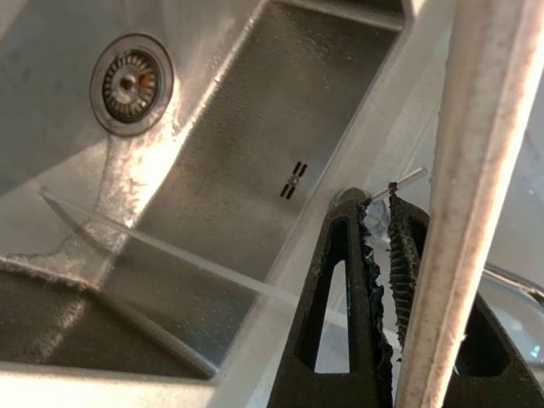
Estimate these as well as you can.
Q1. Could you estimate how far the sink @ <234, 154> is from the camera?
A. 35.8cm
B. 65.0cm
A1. B

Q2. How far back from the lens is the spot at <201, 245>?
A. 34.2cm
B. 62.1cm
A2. B

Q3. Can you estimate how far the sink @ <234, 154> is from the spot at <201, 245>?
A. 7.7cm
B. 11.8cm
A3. B

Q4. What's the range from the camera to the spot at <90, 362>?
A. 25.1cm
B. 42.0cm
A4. B

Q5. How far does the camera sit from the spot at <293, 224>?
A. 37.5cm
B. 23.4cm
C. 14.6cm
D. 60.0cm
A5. D

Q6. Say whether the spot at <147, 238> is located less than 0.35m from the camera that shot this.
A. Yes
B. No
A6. B

